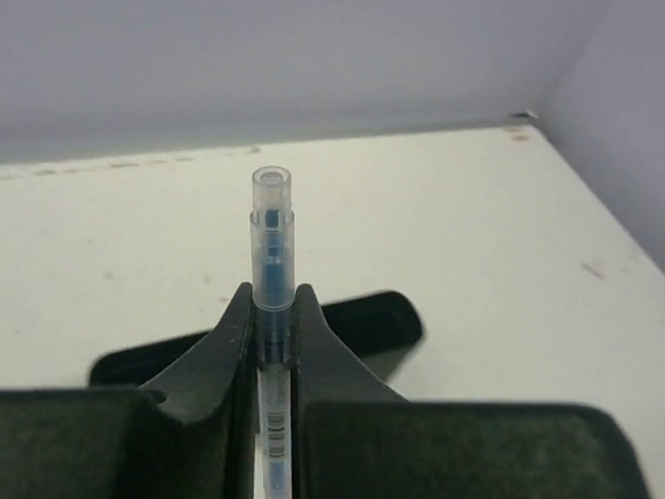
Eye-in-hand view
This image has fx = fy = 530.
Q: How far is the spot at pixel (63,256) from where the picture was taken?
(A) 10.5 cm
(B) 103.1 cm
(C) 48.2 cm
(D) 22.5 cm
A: (C)
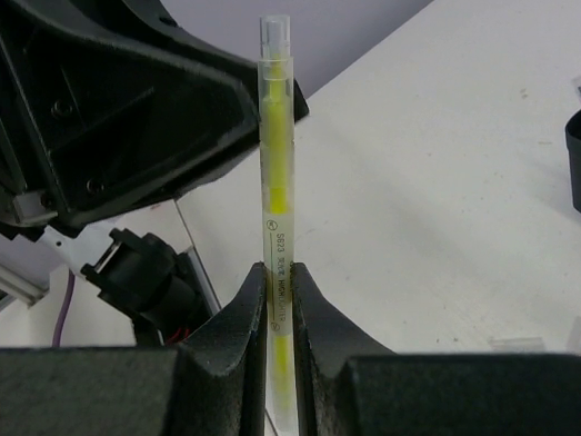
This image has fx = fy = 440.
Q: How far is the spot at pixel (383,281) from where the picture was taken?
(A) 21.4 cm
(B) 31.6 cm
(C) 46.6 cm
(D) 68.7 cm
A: (C)
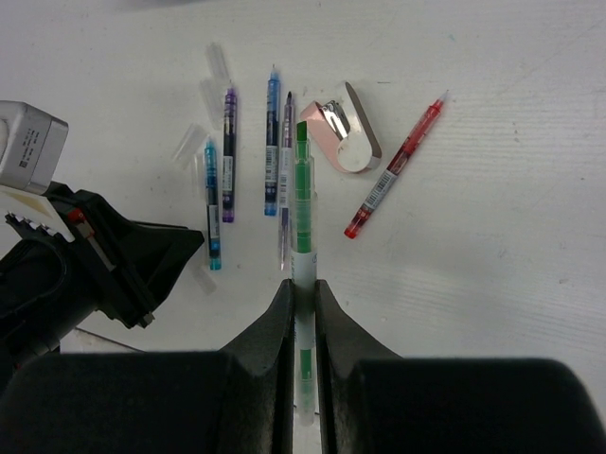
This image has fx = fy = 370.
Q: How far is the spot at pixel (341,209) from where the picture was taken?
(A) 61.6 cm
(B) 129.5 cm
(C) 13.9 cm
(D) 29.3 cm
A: (D)
